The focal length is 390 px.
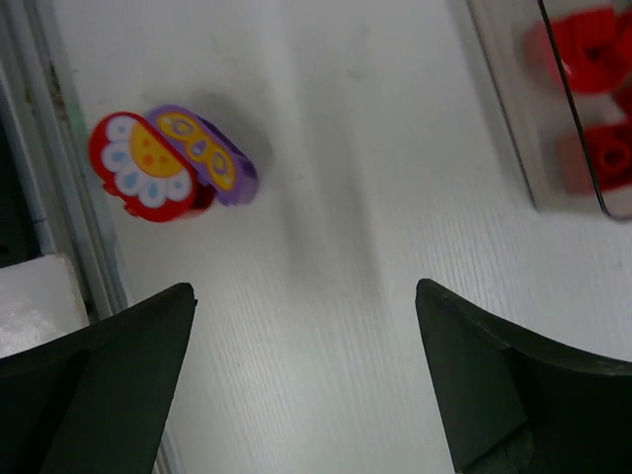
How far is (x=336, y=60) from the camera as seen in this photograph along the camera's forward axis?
21.4cm

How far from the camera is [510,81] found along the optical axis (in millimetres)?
206

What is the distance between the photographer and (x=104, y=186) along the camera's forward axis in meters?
0.201

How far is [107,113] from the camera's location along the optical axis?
228 millimetres

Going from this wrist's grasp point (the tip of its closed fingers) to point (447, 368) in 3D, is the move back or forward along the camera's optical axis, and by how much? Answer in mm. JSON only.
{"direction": "back", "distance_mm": 36}

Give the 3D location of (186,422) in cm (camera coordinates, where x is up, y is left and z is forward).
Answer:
(-11.4, 8.2, 24.2)

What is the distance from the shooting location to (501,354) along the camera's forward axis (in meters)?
0.080

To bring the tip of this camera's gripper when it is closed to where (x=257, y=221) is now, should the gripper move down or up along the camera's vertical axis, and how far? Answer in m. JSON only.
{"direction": "up", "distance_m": 0.030}

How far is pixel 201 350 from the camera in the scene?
23.6cm

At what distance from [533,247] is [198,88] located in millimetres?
208

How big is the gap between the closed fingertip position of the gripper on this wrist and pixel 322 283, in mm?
78

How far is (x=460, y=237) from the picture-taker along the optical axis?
21.7 cm

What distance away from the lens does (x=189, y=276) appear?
0.233 metres

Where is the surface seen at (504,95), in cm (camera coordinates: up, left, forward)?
(7.7, -9.9, 20.7)

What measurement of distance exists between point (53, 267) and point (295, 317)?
151 millimetres

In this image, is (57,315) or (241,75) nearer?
(241,75)

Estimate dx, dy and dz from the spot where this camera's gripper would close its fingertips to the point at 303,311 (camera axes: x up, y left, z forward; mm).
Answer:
(-23, 3, 79)

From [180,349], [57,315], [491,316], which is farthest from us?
[57,315]

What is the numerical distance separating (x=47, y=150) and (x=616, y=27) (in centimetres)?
31.3

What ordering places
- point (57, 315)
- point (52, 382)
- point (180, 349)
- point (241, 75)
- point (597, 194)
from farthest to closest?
point (57, 315) > point (241, 75) > point (597, 194) > point (180, 349) > point (52, 382)

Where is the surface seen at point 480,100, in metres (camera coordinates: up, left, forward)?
(0.075, -0.088, 0.209)

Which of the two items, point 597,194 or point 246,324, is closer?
point 597,194

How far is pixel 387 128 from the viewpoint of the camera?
0.215m

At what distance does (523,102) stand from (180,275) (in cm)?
21.6

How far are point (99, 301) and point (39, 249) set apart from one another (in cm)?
4.7

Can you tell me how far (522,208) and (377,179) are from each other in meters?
0.081

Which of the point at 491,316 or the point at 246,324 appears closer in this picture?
the point at 491,316
